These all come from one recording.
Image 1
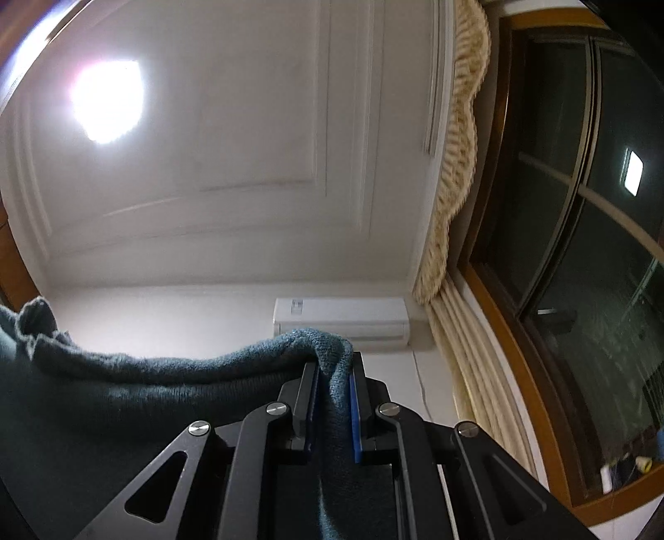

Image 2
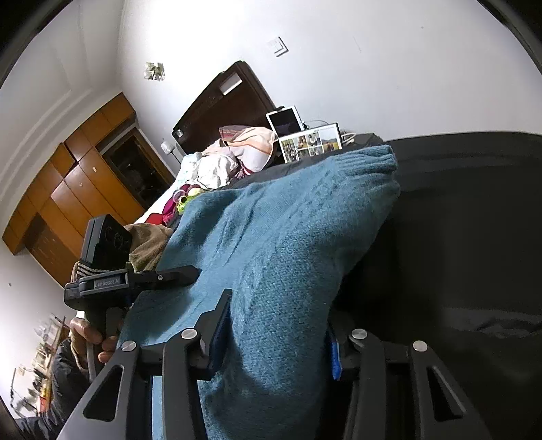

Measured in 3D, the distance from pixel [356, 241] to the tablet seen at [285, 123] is 90.0 centimetres.
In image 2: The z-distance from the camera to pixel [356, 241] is 11.0 centimetres.
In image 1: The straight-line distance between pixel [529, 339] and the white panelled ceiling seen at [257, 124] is 183.3 centimetres.
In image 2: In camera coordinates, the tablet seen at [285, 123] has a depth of 88.9 centimetres.
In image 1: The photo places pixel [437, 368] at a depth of 145.1 centimetres.
